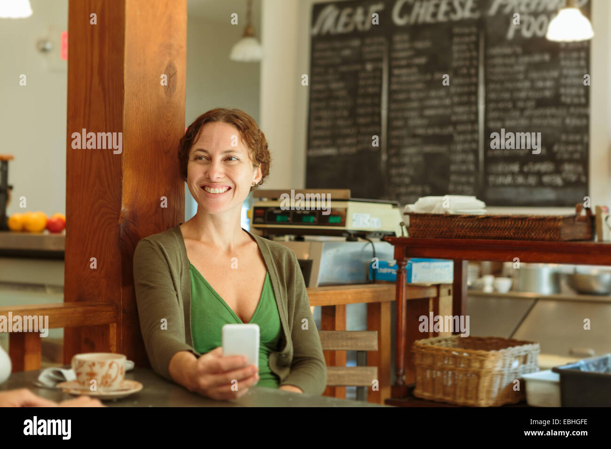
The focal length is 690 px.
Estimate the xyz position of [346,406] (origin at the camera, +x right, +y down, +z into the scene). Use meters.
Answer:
(0.06, 0.29, 1.09)

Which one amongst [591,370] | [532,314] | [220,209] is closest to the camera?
[220,209]

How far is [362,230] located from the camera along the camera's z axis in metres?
2.74

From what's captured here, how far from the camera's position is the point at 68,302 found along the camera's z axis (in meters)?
1.79

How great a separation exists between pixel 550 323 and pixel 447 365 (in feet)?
4.14

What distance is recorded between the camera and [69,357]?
1820 mm

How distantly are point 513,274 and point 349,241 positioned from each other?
1.65 m

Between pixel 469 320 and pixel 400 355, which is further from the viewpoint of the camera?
pixel 469 320

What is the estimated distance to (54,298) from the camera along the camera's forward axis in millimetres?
3291

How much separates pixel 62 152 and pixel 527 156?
3640 millimetres

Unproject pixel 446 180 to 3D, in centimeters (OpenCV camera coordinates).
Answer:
(92, -29, 454)

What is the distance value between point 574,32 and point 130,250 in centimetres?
274

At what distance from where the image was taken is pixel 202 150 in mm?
1710

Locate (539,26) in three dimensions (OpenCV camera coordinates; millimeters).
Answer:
(1454, -1235, 4316)

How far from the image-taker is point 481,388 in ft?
7.84

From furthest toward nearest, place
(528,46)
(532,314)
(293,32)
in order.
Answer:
(293,32)
(528,46)
(532,314)

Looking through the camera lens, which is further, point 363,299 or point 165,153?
point 363,299

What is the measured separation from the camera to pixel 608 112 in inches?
160

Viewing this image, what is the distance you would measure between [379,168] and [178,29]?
3.03 meters

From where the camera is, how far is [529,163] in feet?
14.0

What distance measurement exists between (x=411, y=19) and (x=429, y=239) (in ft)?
8.76

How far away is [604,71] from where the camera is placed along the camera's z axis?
4.09 meters

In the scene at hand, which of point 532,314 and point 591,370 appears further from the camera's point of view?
point 532,314
